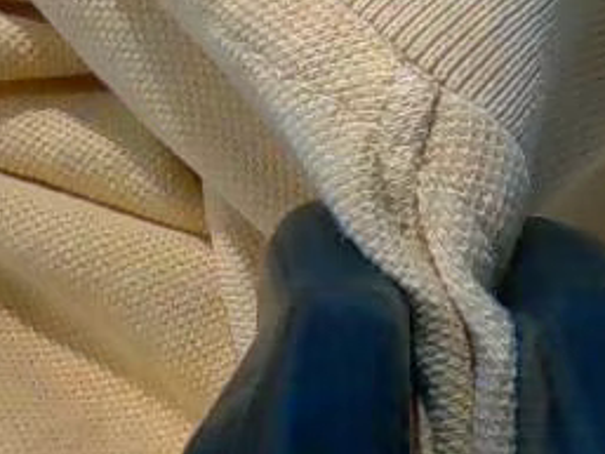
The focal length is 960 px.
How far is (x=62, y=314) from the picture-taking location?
11.6cm

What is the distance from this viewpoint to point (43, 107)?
121 mm

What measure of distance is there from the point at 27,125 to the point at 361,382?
70 mm

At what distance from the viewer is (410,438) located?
65 mm

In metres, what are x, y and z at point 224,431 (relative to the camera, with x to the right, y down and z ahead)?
(-0.005, 0.014, 0.066)

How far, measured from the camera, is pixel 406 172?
7.7cm

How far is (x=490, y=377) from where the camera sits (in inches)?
2.77

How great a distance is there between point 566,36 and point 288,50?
27 mm

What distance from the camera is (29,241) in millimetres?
115

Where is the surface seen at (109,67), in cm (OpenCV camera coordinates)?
(-2.1, -1.8, 10.8)

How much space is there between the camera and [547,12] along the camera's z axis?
0.278ft

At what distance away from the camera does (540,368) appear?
0.067 meters

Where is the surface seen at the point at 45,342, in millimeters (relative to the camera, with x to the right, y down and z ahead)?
(-31, 14, 119)

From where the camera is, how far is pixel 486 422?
2.76 inches
